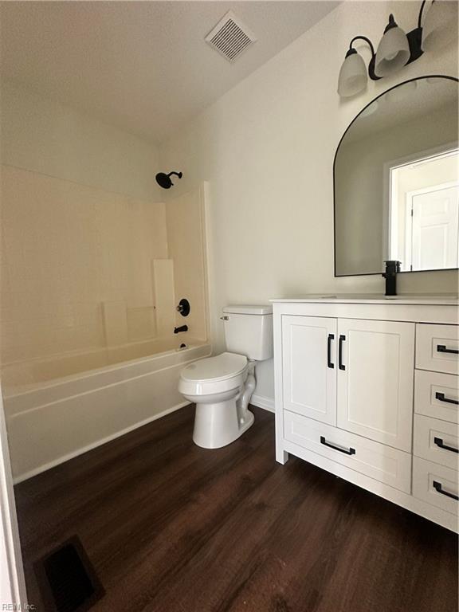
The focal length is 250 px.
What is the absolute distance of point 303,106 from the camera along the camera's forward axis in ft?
4.91

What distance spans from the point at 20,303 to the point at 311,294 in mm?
2063

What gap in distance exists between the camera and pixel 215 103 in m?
1.97

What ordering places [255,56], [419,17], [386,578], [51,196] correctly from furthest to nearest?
[51,196], [255,56], [419,17], [386,578]

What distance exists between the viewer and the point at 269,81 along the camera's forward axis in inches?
64.1

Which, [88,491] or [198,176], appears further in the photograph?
[198,176]

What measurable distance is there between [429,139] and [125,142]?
234 centimetres

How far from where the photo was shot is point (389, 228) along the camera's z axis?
49.3 inches

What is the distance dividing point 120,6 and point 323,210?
4.95 ft

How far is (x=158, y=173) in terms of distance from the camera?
2.54 m

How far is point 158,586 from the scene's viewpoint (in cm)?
80

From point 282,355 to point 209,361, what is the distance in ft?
1.91

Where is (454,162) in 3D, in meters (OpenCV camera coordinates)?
(0.97, -0.62, 1.06)

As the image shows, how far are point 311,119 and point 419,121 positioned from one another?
1.87 feet

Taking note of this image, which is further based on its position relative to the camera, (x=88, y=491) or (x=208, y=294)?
(x=208, y=294)

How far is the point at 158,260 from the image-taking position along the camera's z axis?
2.55m

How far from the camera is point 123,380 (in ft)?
5.42

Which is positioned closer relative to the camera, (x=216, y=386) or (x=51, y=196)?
(x=216, y=386)

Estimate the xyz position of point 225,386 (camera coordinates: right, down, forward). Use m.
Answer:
(-0.02, 0.46, 1.39)

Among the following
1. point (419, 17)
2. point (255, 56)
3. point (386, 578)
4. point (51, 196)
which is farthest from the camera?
point (51, 196)

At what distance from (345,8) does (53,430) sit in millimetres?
2768

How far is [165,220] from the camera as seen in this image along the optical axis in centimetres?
258

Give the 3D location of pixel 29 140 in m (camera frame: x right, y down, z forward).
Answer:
(-1.46, -1.21, 1.80)
